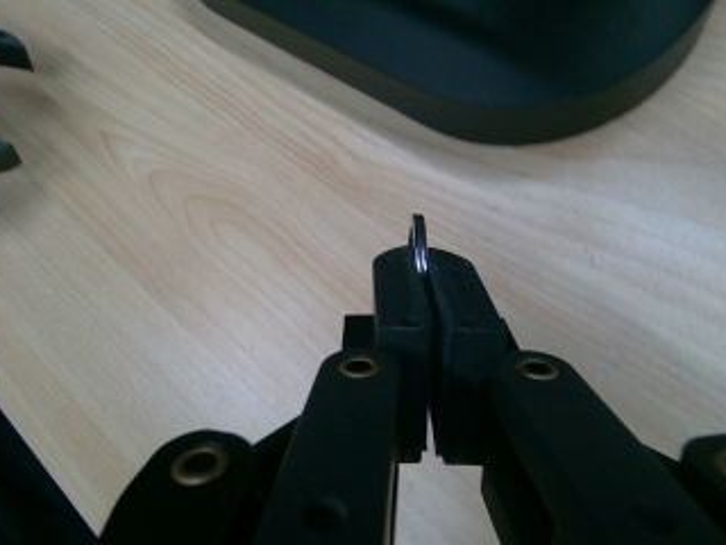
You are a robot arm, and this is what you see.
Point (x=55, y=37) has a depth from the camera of 31.6 cm.
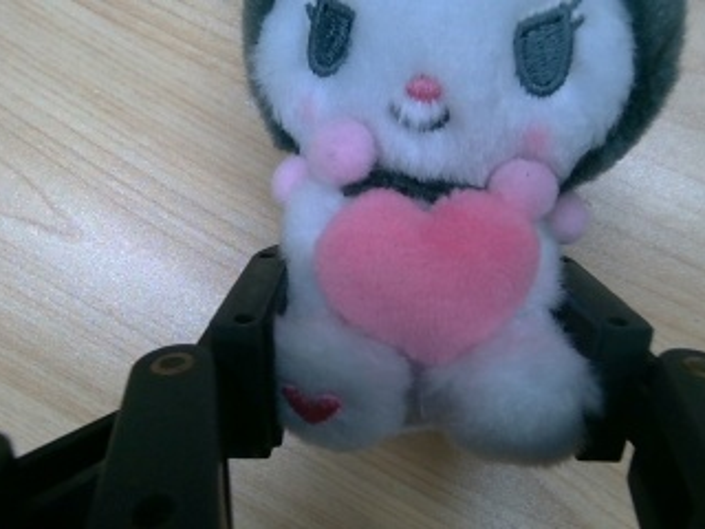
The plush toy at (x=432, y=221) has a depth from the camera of 6.3 cm.
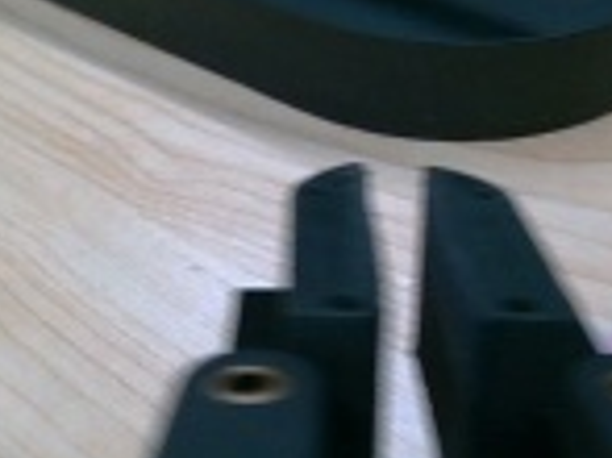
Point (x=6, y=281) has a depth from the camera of 19.9 cm.
